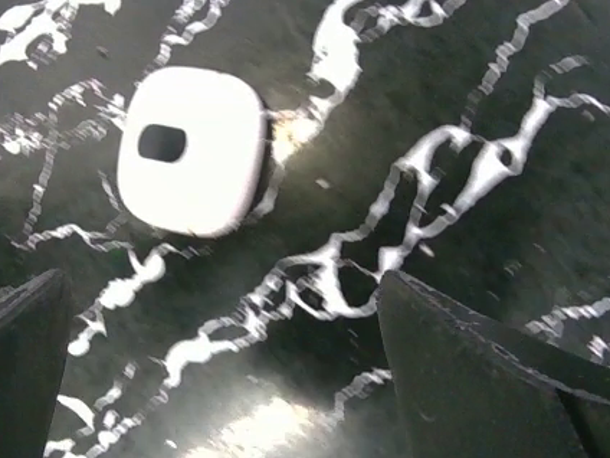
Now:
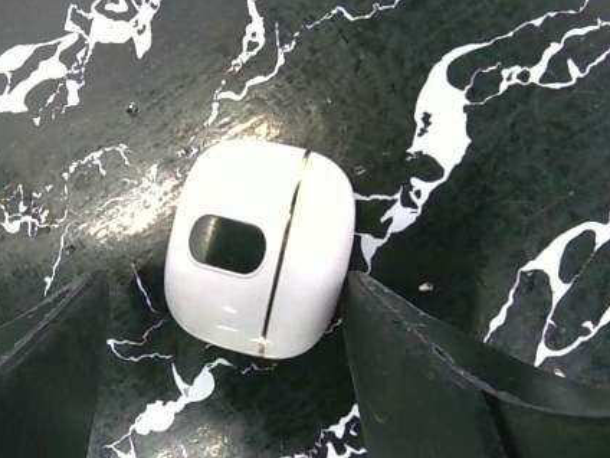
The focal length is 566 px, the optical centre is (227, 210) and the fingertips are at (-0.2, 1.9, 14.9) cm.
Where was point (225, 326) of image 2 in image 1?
[163, 210]
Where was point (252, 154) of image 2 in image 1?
[183, 76]
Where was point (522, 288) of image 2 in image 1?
[394, 179]
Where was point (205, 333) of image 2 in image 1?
[149, 217]
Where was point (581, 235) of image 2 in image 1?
[440, 136]
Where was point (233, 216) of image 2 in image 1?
[167, 124]
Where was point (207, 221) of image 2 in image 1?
[150, 129]
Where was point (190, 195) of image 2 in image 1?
[136, 109]
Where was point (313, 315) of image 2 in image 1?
[231, 200]
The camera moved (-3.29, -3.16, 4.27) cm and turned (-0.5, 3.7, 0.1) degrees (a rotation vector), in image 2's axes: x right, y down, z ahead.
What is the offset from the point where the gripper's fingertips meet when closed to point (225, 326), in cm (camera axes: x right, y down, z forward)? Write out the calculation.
In image 1: (163, 210)
Lens distortion: small
Corrected for the turn = (163, 210) rotated by (0.5, -3.7, -0.1) degrees = (126, 205)
Parallax in y = 205 - 326 = -121 px
Pixels from centre = 205 - 210 = -5 px
Depth = (focal length × move down - pixels from centre × move ahead) / parallax = (566 × (-3.16) - (-5) × 4.27) / (-121) = (-1788.56 - (-21.35)) / (-121) = -1767.21 / (-121) = 14.6 cm
Right of the camera = (x - centre x) × depth / focal length = (225 - 227) × 14.6 / 566 = -0.1 cm
Down from the camera = (y - centre y) × depth / focal length = (326 - 210) × 14.6 / 566 = 3.0 cm
From the fingertips = (right, down, depth) - fingertips = (-0.1, 3.0, 14.6) - (-0.2, 1.9, 14.9) = (0.1, 1.1, -0.3) cm
Would the fingertips close on that exact spot? yes
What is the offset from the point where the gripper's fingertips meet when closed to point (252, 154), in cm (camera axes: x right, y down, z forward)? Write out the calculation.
In image 1: (183, 76)
Lens distortion: small
Corrected for the turn = (183, 76) rotated by (0.5, -3.7, -0.1) degrees = (146, 70)
Parallax in x = 146 - 252 = -106 px
Pixels from centre = 146 - 227 = -81 px
Depth = (focal length × move right - pixels from centre × move ahead) / parallax = (566 × (-3.29) - (-81) × 4.27) / (-106) = (-1862.14 - (-345.87)) / (-106) = -1516.27 / (-106) = 14.3 cm
Right of the camera = (x - centre x) × depth / focal length = (252 - 227) × 14.3 / 566 = 0.6 cm
Down from the camera = (y - centre y) × depth / focal length = (154 - 210) × 14.3 / 566 = -1.4 cm
From the fingertips = (right, down, depth) - fingertips = (0.6, -1.4, 14.3) - (-0.2, 1.9, 14.9) = (0.8, -3.3, -0.6) cm
Would the fingertips close on that exact spot? no
